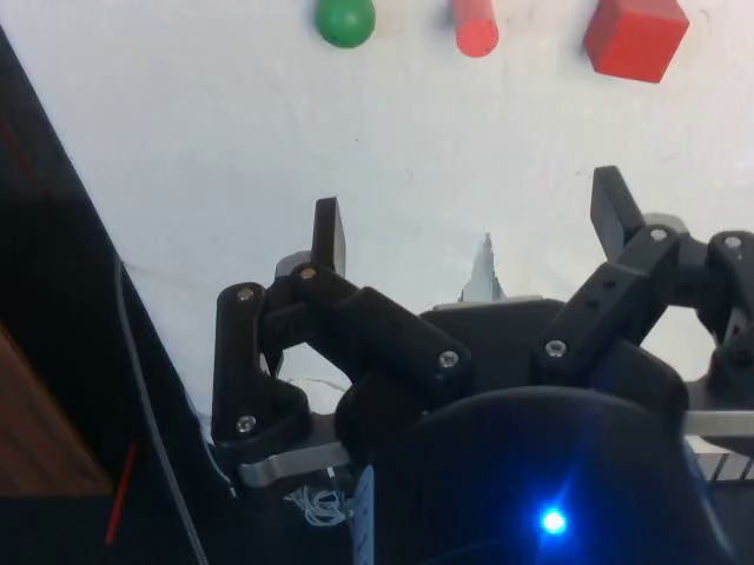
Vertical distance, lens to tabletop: 52.7 cm.
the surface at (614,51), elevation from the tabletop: 4.8 cm.
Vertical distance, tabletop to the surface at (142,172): 0.0 cm.
